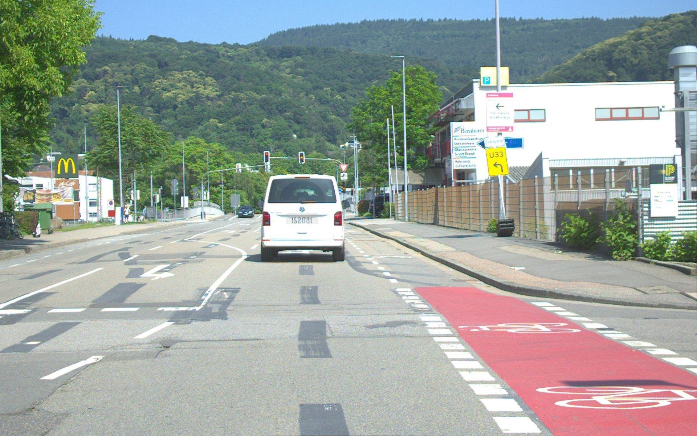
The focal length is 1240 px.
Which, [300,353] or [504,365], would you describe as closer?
[504,365]

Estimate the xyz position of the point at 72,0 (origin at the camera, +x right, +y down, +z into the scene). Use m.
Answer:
(-8.58, -6.62, 38.92)

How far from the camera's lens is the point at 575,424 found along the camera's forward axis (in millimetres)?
8080

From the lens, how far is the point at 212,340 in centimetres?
1323

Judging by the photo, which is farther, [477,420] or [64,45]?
[64,45]

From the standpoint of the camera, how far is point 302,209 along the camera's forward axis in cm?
2704

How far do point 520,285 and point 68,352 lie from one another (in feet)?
29.5

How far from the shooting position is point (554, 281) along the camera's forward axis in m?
19.7

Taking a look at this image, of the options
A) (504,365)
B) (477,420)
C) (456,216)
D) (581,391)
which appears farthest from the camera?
(456,216)

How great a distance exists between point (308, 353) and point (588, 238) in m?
15.6

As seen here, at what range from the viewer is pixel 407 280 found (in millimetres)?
22080

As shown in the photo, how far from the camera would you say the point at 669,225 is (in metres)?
22.7

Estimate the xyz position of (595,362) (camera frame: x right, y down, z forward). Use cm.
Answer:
(222, 131, 1107)

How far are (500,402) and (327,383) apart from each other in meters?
1.56

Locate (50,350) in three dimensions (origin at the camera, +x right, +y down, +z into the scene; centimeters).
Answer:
(-297, 136, 1249)

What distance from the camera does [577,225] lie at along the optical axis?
27278 mm

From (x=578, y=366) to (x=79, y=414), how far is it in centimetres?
450

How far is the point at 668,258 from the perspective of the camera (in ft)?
74.1

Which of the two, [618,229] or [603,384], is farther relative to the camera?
[618,229]

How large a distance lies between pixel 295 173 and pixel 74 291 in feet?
26.2

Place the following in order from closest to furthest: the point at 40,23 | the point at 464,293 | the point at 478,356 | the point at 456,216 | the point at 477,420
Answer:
the point at 477,420
the point at 478,356
the point at 464,293
the point at 40,23
the point at 456,216

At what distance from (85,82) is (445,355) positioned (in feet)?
102

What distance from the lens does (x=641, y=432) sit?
7732mm
